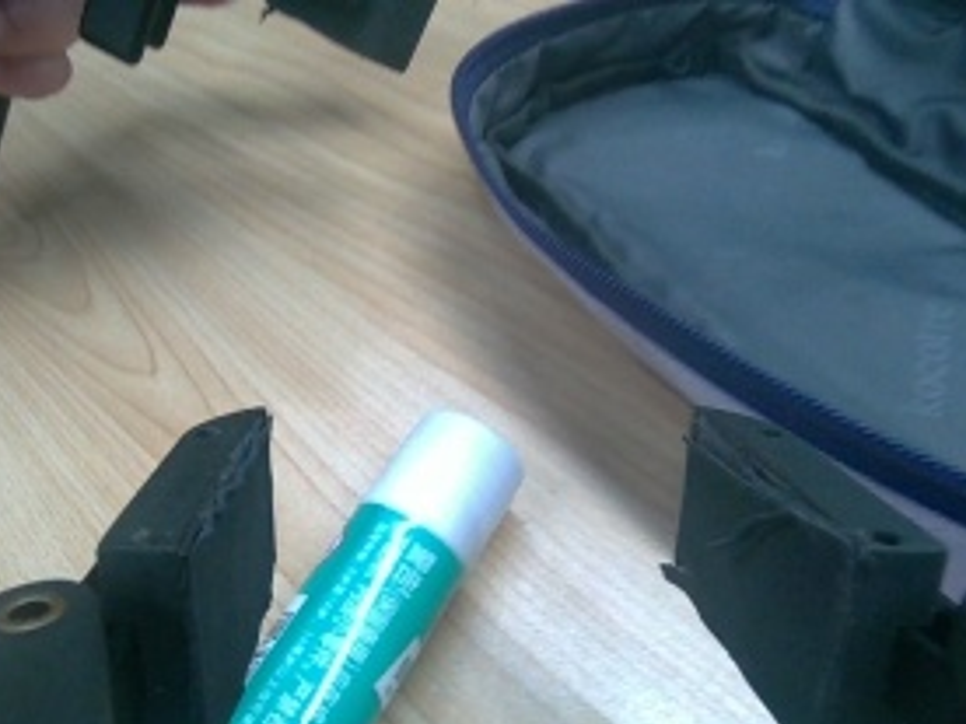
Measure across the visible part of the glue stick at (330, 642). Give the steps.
Real size ≈ 2.5 cm
Opposite edges: (284, 610), (396, 688)
Size in pixels = sqrt((396 - 284)^2 + (688 - 610)^2) = 136 px
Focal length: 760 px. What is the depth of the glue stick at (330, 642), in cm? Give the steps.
Depth = focal length * real size / size in pixels = 760 * 2.5 / 136 = 14.0 cm
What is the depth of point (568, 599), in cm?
15.3
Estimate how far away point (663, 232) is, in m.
0.20
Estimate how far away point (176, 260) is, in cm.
23.7
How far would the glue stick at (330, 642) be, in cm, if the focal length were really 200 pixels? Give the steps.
Depth = focal length * real size / size in pixels = 200 * 2.5 / 136 = 3.7 cm
